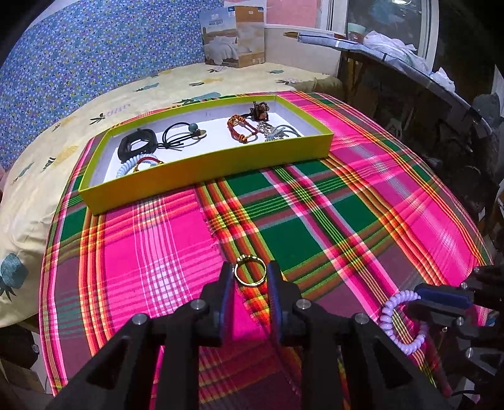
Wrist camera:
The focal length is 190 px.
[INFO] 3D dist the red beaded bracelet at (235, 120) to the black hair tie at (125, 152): 160 millimeters
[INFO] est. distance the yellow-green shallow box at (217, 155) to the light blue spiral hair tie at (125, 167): 120 millimeters
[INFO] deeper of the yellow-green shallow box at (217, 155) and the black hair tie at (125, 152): the black hair tie
